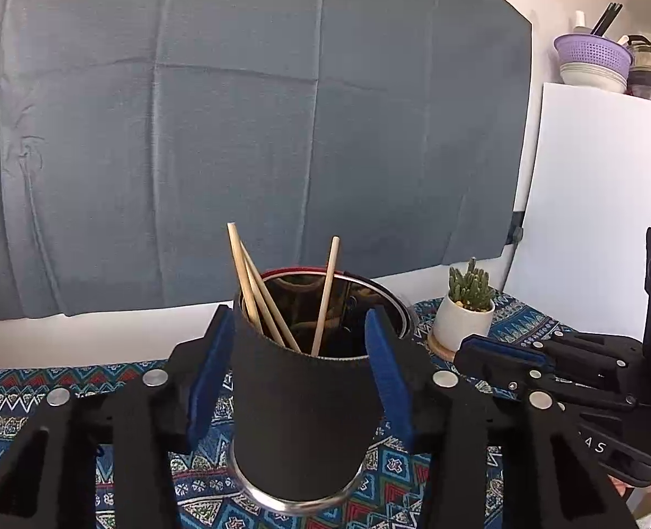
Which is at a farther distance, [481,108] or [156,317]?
[481,108]

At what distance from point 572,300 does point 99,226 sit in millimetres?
972

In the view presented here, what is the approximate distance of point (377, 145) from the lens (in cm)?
47.7

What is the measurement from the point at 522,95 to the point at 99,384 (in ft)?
3.08

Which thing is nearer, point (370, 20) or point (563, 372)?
point (563, 372)

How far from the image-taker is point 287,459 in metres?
0.19

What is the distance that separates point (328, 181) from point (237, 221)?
13.8 cm

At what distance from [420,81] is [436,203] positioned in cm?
22.1

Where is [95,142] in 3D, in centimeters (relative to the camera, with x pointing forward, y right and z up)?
(28.9, -24.9, 12.8)

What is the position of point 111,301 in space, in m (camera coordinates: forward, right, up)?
(0.375, -0.274, -0.054)

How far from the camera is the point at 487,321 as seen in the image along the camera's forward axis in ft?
1.30

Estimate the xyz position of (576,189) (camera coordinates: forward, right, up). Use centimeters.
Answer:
(65.1, 62.0, 16.0)

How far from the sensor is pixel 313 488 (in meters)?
0.20

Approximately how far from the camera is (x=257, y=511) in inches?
8.08

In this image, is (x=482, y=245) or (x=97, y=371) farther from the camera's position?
(x=482, y=245)

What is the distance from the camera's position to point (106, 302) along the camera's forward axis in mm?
372

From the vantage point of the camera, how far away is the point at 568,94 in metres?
0.60

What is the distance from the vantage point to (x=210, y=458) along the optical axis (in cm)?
24.2

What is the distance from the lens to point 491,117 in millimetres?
594

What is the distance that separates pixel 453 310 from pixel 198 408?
38.1cm

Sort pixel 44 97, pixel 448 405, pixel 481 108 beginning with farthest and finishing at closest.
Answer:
pixel 481 108 → pixel 44 97 → pixel 448 405

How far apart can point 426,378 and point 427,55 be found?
540 millimetres

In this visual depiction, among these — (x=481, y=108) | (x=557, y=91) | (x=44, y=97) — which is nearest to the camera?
(x=44, y=97)
